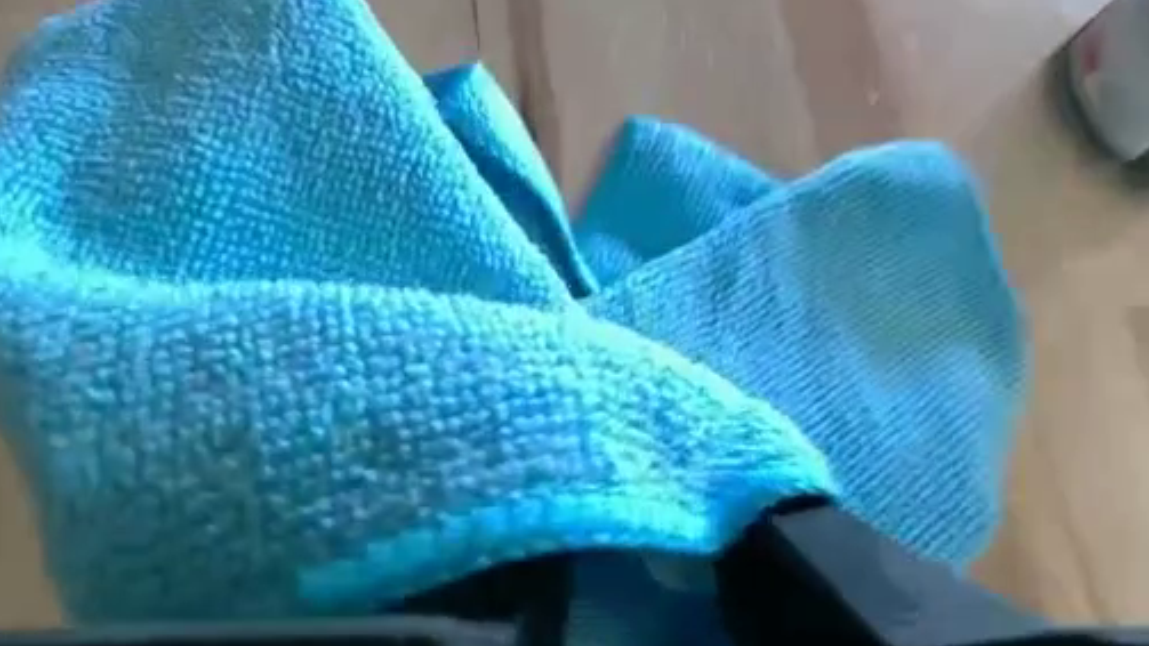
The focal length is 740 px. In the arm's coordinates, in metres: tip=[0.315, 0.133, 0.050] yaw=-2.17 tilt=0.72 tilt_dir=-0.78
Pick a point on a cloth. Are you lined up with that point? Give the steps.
Cloth: at (622, 510)
Going straight down, the gripper lands at: (659, 481)
Gap right in the image ≈ -0.012 m
Gap up in the image ≈ -0.009 m
Image right, in the arm's axes = (cos(yaw), sin(yaw)) = (cos(-2.17), sin(-2.17)) = (-0.564, -0.826)
Image up, in the arm's axes = (-sin(yaw), cos(yaw)) = (0.826, -0.564)
Move = gap right × image right + gap up × image up = -0.012 × (-0.564, -0.826) + (-0.009) × (0.826, -0.564) = (-0.001, 0.015) m
Target = tip + move = (0.315, 0.133) + (-0.001, 0.015) = (0.314, 0.148) m
Distance to move = √((-0.001)² + 0.015²) = 0.015 m
Lined up (within 0.02 m)? 0.015 < 0.02, so yes
